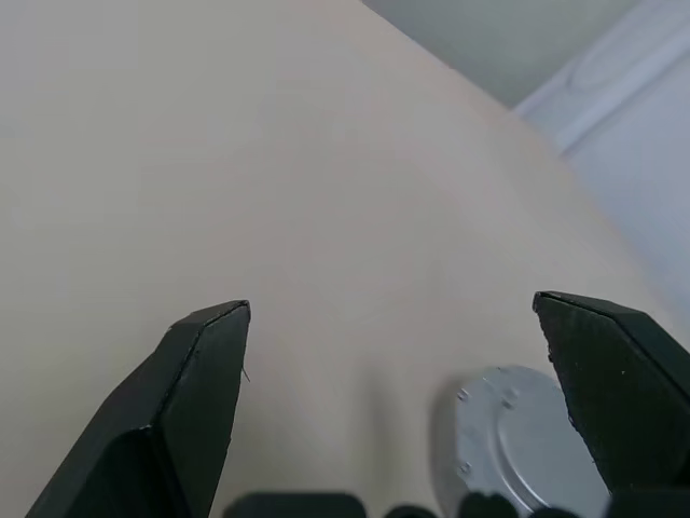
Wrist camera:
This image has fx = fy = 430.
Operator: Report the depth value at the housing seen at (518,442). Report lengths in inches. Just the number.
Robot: 7
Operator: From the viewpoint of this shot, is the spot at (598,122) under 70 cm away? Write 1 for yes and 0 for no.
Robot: 0
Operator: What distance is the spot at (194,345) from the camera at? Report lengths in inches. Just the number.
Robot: 3
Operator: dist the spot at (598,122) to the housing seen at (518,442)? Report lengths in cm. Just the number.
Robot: 99
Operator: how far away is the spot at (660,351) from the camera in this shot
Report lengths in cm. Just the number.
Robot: 7
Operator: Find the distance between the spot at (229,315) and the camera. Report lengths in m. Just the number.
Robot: 0.09
